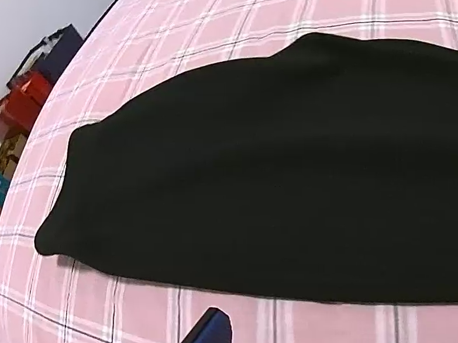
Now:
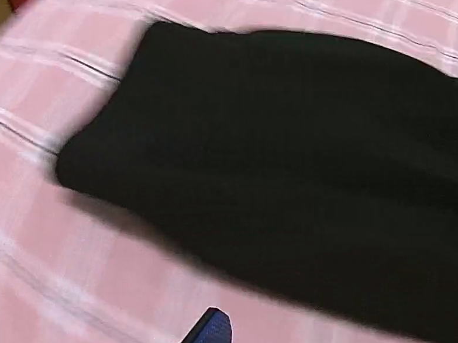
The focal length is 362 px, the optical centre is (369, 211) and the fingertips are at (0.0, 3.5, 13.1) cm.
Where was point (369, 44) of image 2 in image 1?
[218, 63]
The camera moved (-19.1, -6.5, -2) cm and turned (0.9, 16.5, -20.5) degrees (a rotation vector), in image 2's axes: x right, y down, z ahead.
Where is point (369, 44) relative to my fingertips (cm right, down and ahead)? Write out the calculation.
In image 1: (218, 63)
Lens distortion: too large to triangulate
Depth ≈ 30.0 cm
Right of the camera ≈ -0.1 cm
Down from the camera ≈ -15.0 cm
From the fingertips = (right, down, depth) − fingertips = (-0.1, -15.0, 30.0) − (0.0, 3.5, 13.1) = (-0.1, -18.5, 16.9) cm
Between the fingers? no
